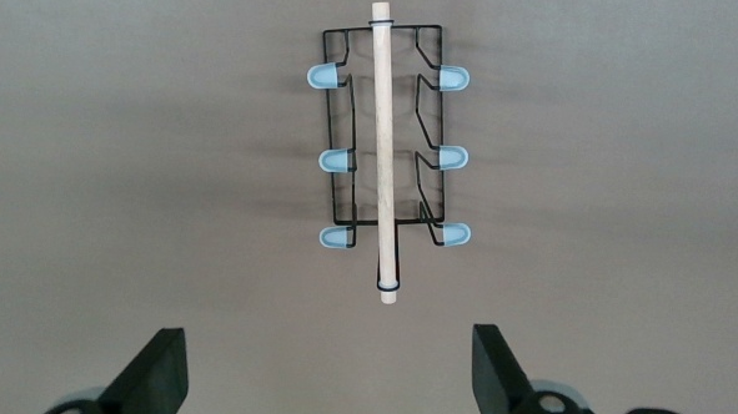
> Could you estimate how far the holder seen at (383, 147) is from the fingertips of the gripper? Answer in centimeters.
23.1
